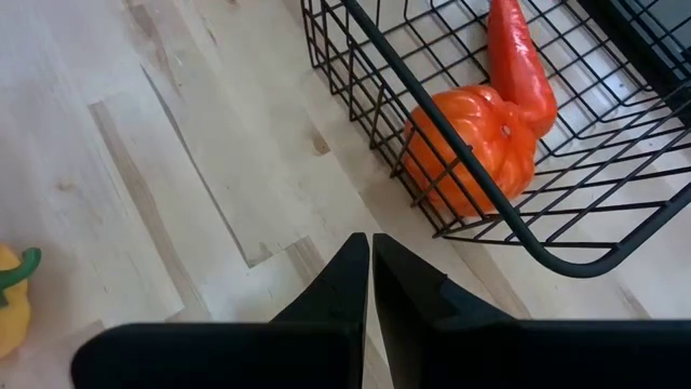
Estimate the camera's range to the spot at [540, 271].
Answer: 24.3 centimetres.
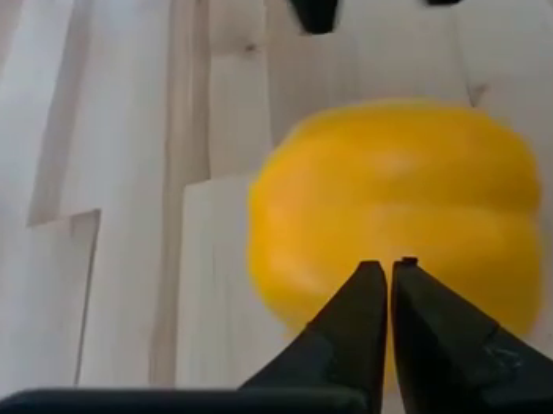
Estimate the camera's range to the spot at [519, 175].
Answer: 12.2 centimetres.
